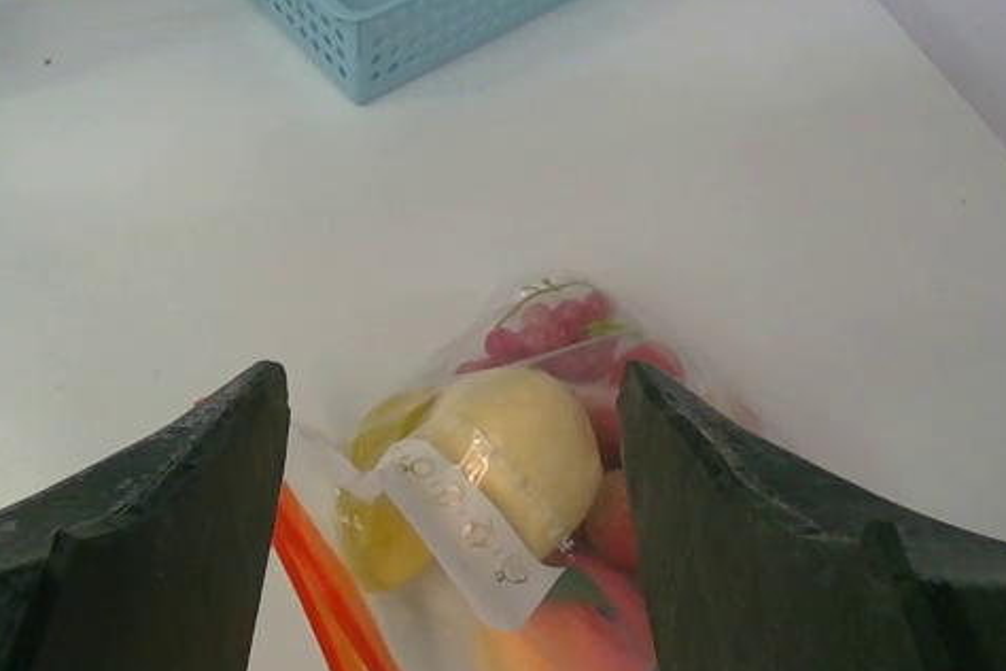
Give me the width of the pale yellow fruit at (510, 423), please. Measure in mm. Just about 73 millimeters.
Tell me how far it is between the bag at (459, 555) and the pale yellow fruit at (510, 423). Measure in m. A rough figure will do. Straight line: 0.05 meters.
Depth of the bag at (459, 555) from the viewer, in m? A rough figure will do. Roughly 0.30 meters.
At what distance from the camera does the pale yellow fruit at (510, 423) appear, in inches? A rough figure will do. Depth: 13 inches.
